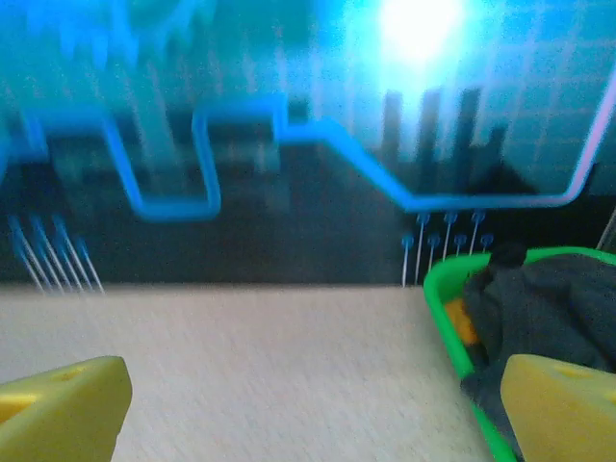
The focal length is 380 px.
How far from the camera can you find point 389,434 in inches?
15.93

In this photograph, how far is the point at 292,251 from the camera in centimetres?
56.1

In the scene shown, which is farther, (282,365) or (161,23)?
(282,365)

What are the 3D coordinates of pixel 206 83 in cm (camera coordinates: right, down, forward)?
(-11.8, -17.4, 43.0)

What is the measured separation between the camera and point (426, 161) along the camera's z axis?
1.532 feet

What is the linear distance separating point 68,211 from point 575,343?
0.63 meters

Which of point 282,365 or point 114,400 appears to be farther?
point 282,365

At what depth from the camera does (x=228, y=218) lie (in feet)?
1.75

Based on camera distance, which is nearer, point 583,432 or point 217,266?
point 583,432

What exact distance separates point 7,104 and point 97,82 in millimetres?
127

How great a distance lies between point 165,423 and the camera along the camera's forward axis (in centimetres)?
43.2

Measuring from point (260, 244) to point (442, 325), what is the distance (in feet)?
0.91

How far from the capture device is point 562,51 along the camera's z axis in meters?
0.39

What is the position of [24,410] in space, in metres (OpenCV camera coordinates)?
(-0.050, 0.031, 0.066)

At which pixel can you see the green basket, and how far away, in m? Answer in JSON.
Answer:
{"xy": [440, 287], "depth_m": 0.462}

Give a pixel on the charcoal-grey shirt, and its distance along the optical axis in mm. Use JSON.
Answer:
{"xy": [563, 317], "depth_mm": 328}

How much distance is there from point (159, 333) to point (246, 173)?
0.27 metres

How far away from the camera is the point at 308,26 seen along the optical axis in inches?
15.32

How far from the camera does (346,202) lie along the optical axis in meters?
0.51
